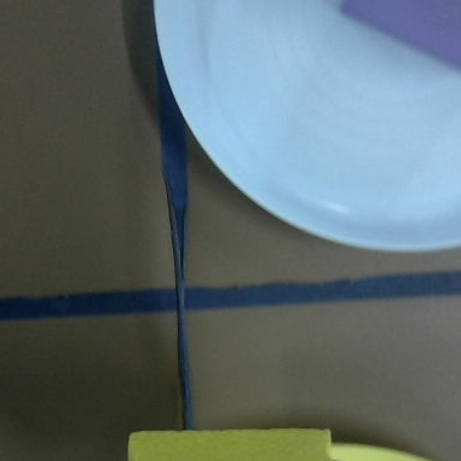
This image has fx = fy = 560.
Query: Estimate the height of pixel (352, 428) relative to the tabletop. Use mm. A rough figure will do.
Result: 0 millimetres.
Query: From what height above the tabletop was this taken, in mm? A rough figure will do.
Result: 237 millimetres.
